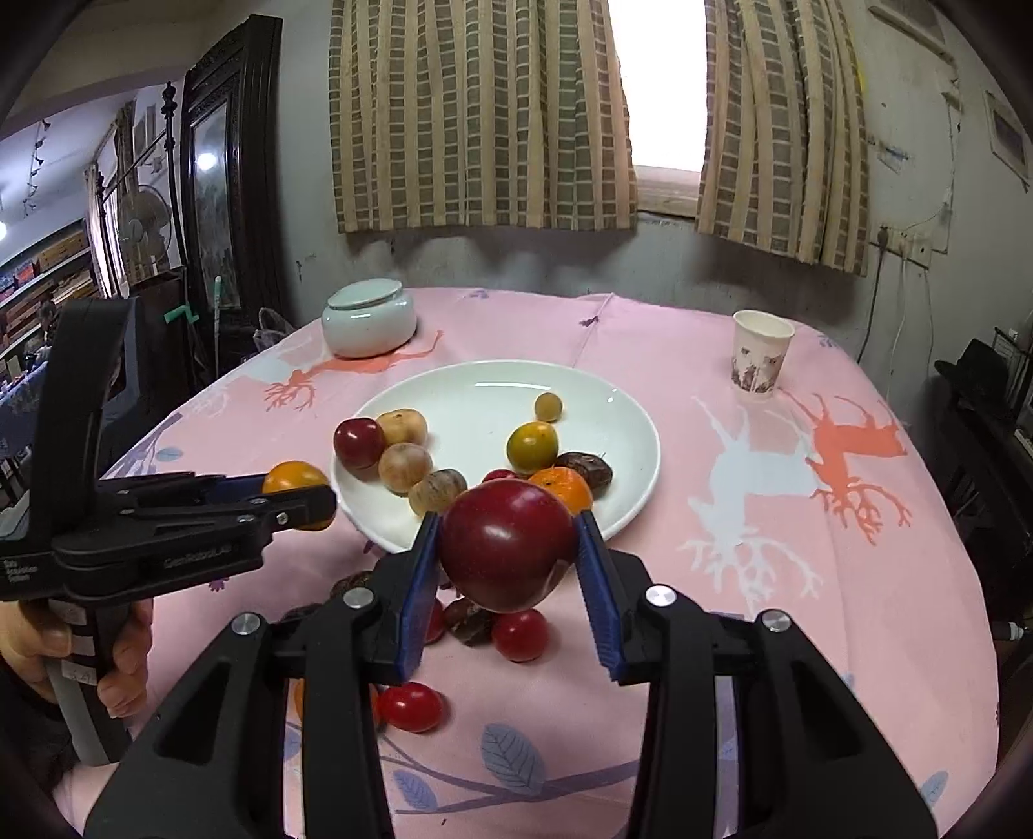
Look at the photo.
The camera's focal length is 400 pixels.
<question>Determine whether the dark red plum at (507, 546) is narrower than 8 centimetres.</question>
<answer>Yes</answer>
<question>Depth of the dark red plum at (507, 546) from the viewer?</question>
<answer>It's 10.0 centimetres away.</answer>
